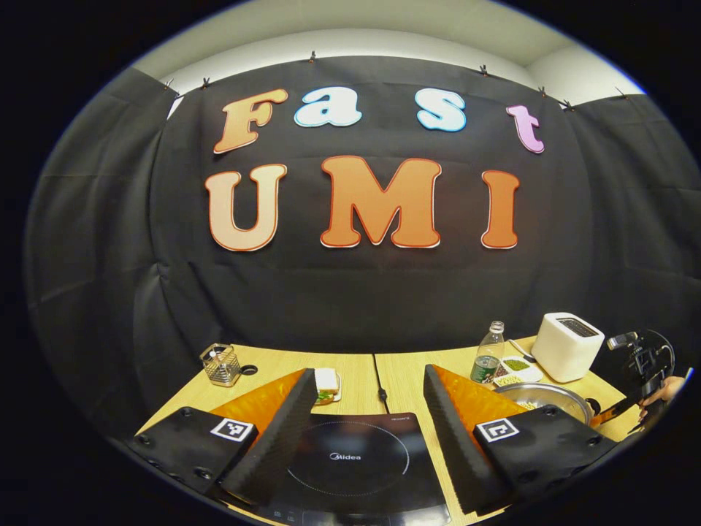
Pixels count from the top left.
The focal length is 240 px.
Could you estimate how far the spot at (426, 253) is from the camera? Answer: 70.9 centimetres
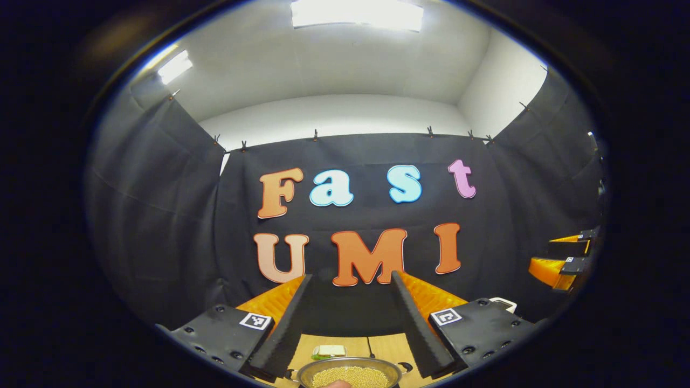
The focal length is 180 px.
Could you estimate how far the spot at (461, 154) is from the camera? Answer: 103.6 centimetres
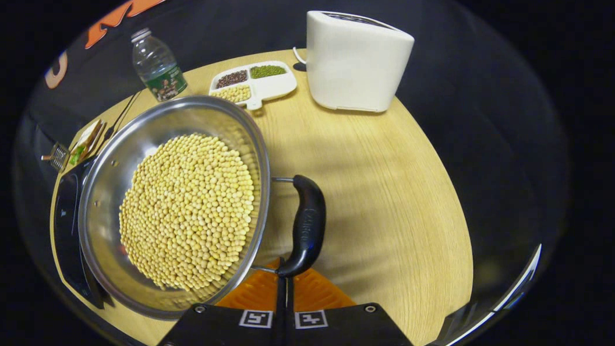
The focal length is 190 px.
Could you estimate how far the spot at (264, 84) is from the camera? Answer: 27.6 centimetres
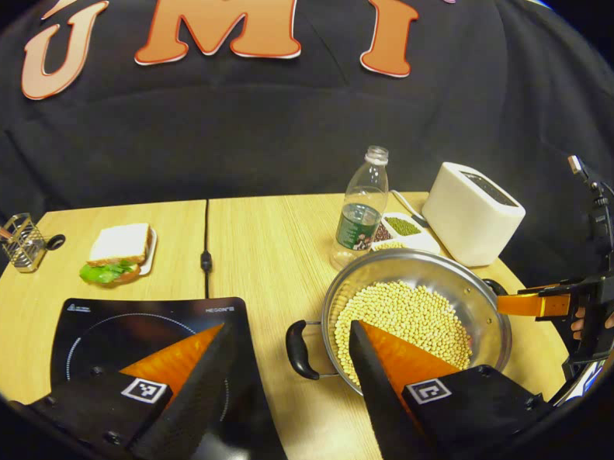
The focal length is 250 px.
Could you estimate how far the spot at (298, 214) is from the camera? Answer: 57.1 centimetres
